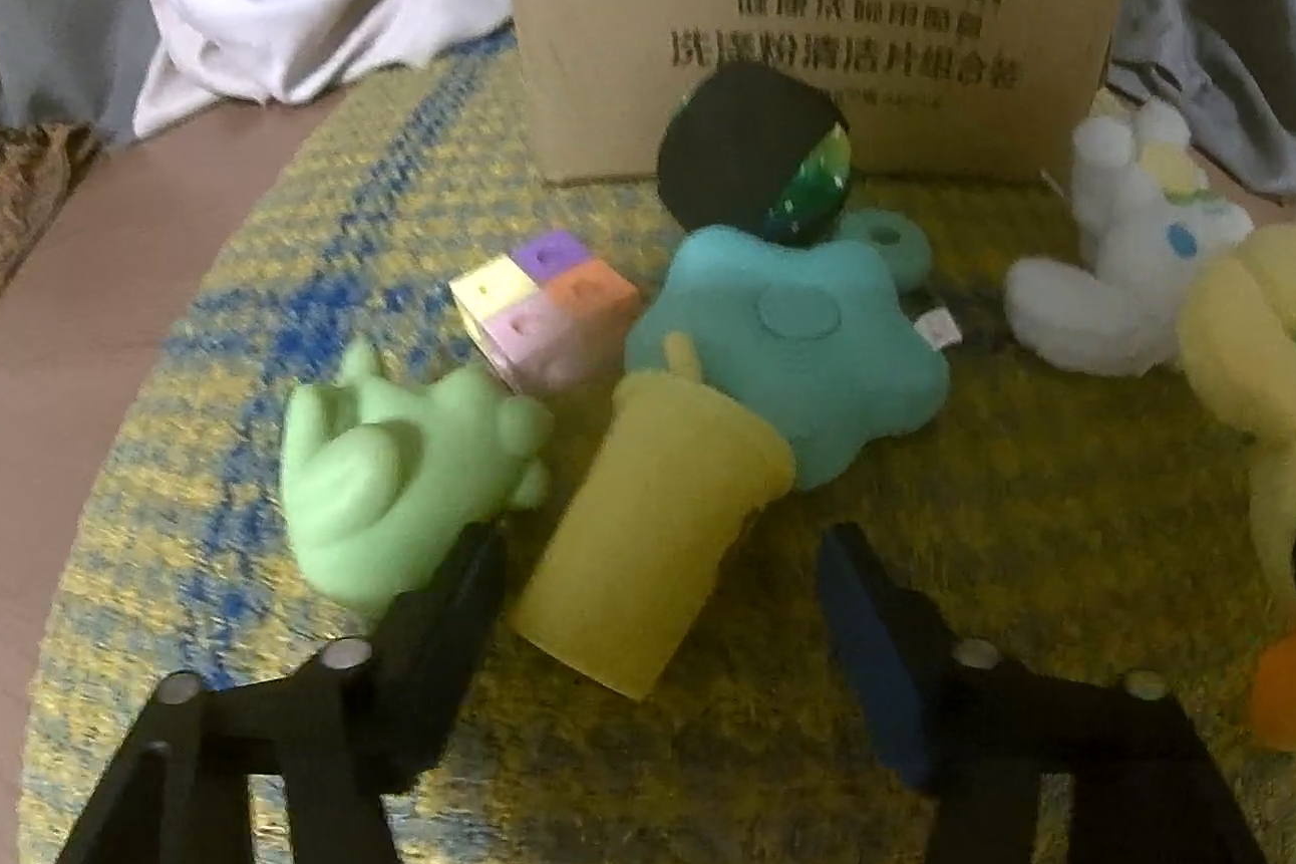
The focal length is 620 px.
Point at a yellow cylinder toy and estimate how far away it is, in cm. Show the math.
Position in the image: (686, 462)
Edges: (553, 656), (729, 399)
Span in the image = sqrt((729 - 553)**2 + (656 - 399)**2) = 311 px
Actual span ~ 5.6 cm
Depth = focal length * actual span / span in the image = 620 * 5.6 / 311 = 11.2 cm
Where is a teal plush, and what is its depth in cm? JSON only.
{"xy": [808, 339], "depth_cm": 14.4}
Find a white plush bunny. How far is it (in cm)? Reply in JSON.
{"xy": [1149, 217], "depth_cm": 13.7}
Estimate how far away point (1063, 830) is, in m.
0.083
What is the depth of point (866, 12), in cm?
17.6
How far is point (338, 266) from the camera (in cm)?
21.1
